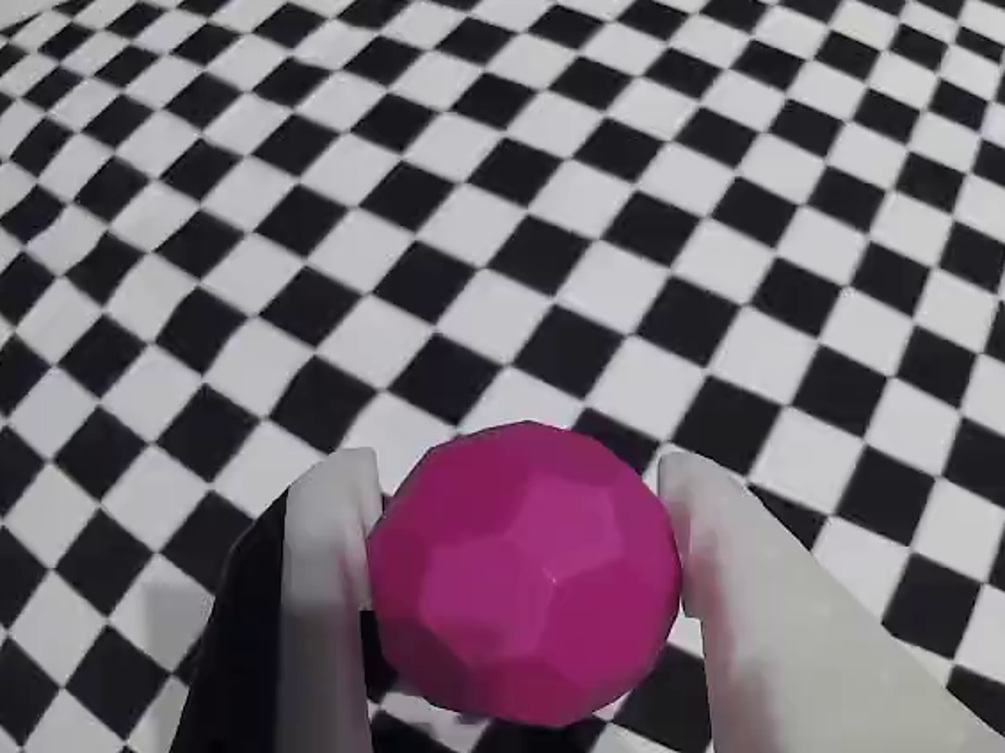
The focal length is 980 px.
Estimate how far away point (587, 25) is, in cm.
29.2
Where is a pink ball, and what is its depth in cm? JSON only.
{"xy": [525, 574], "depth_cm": 9.5}
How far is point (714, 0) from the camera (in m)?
0.303
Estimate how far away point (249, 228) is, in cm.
24.3
